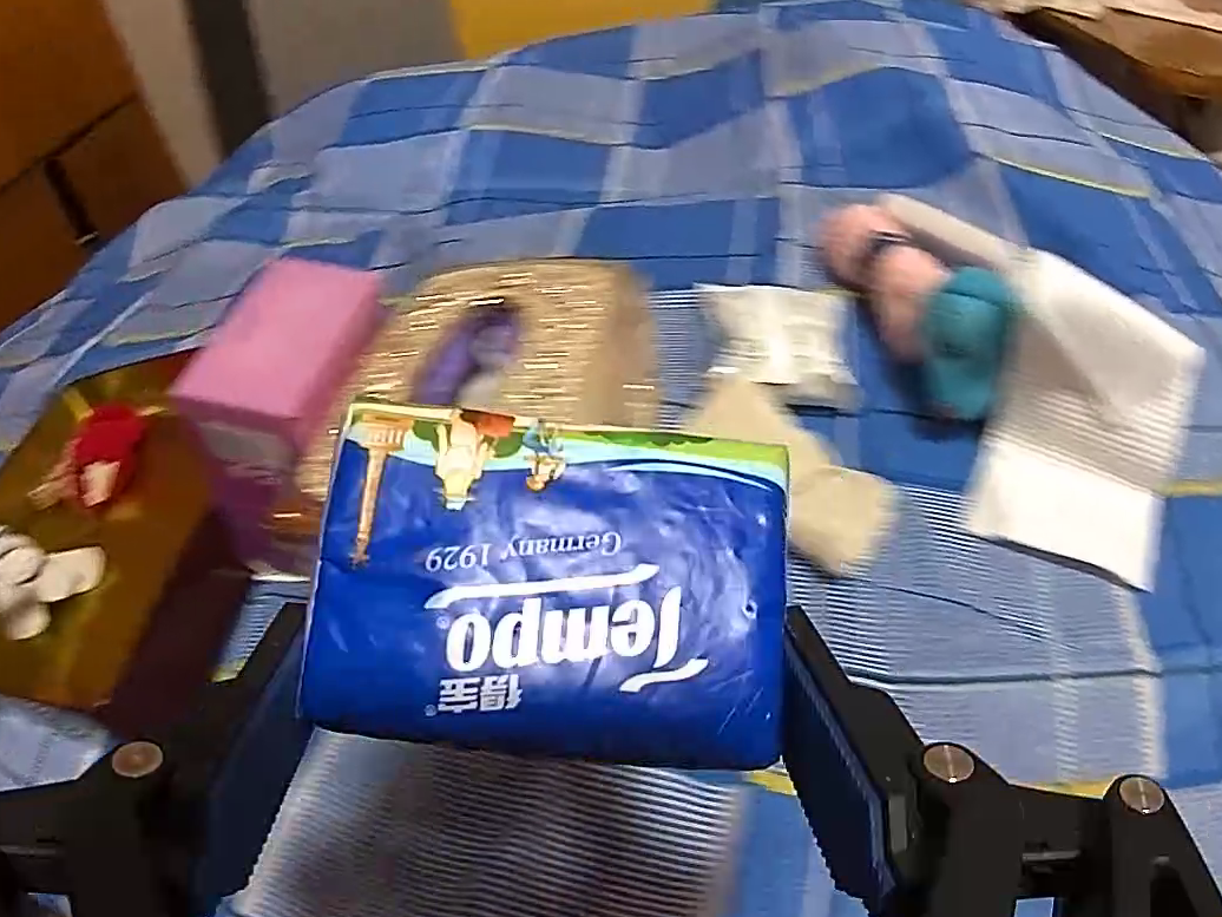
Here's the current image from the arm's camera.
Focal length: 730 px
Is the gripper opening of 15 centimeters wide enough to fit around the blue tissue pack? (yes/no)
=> yes
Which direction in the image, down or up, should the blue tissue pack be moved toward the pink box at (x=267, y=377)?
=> up
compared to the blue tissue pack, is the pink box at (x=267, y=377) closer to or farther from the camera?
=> farther
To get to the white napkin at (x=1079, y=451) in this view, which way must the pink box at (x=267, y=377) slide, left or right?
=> right
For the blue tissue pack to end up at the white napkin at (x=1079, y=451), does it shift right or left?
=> right
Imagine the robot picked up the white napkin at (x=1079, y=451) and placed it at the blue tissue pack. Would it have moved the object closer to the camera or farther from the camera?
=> closer
